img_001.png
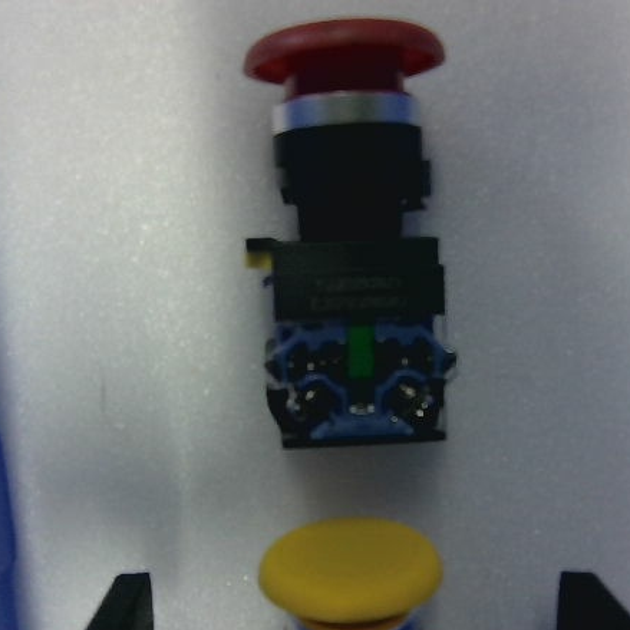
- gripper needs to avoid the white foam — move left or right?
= right
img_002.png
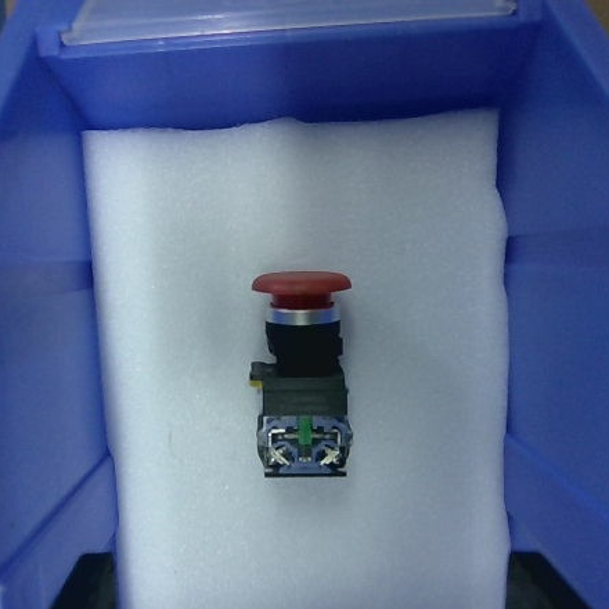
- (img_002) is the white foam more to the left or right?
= left
